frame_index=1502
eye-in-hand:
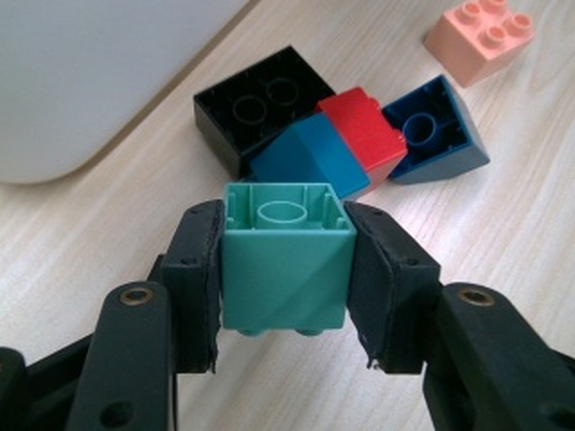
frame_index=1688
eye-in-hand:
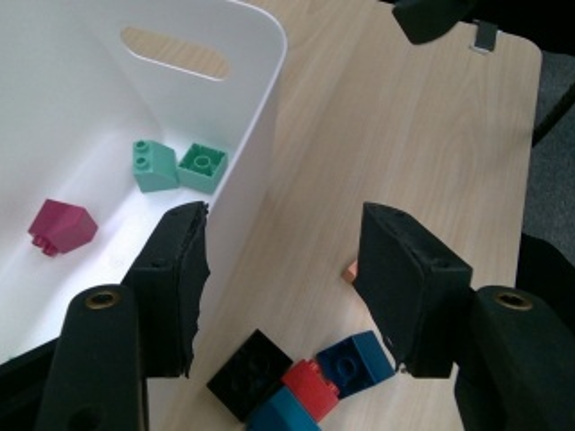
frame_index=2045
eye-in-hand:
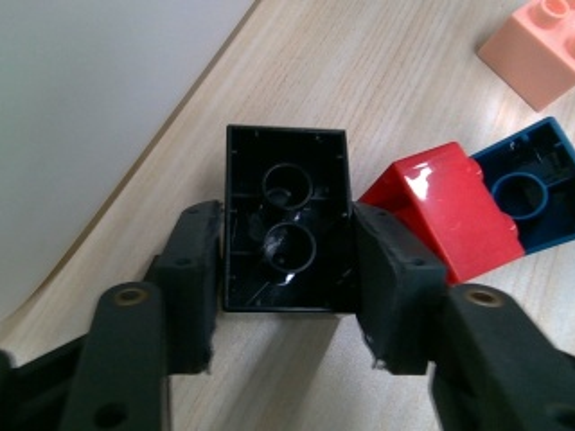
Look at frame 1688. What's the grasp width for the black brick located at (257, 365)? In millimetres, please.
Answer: 32mm
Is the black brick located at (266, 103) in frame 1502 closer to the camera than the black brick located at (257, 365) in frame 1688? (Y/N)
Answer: Y
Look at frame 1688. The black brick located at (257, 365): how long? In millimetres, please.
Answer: 46mm
